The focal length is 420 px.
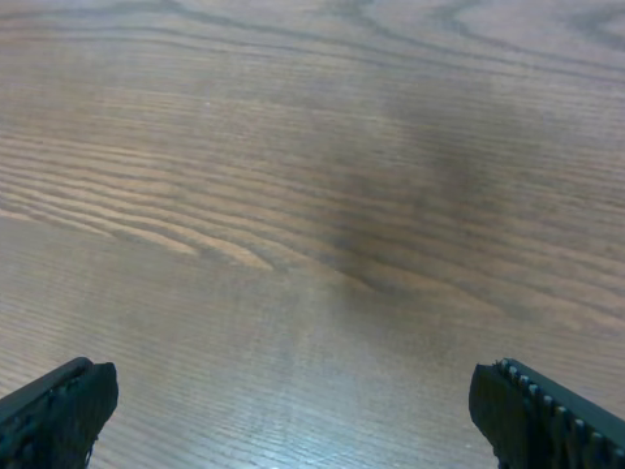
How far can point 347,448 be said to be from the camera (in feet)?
0.87

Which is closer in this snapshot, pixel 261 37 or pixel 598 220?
pixel 598 220

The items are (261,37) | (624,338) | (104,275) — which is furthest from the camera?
(261,37)

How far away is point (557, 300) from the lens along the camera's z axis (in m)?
0.28

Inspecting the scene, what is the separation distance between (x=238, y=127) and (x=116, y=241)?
5.47 inches

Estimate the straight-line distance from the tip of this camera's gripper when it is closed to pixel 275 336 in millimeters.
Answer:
205

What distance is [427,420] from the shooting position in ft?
0.87

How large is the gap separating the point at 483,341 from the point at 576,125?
0.584 ft

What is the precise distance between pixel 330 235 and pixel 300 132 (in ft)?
0.31

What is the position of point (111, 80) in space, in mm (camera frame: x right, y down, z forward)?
(-194, -149, 398)

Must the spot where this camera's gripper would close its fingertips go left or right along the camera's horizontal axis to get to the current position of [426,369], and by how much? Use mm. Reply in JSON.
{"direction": "right", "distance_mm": 78}

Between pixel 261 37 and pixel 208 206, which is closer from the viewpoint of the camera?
pixel 208 206

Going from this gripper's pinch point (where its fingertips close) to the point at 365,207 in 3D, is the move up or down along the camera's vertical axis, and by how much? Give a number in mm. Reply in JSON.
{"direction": "up", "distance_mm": 54}

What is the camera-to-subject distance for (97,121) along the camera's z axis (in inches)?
15.05

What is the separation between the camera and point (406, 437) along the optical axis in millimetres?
264

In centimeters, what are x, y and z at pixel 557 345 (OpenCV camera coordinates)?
(15.5, 7.0, 27.1)

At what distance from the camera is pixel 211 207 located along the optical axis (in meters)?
0.34

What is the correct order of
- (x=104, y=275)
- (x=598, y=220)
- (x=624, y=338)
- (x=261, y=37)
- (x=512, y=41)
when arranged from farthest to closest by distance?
(x=261, y=37), (x=512, y=41), (x=104, y=275), (x=598, y=220), (x=624, y=338)

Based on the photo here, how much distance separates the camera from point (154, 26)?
41.3 cm

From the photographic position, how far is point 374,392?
10.84 inches

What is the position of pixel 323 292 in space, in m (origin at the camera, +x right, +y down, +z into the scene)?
(0.008, 0.041, 0.302)

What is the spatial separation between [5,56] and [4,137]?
0.345ft

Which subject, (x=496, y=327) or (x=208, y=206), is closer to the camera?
(x=496, y=327)

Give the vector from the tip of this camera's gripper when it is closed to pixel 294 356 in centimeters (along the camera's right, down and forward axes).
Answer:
(-0.8, 4.9, 19.4)

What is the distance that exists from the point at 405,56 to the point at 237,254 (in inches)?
8.59

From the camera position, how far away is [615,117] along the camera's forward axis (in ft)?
1.04

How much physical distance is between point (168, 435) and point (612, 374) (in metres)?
0.29
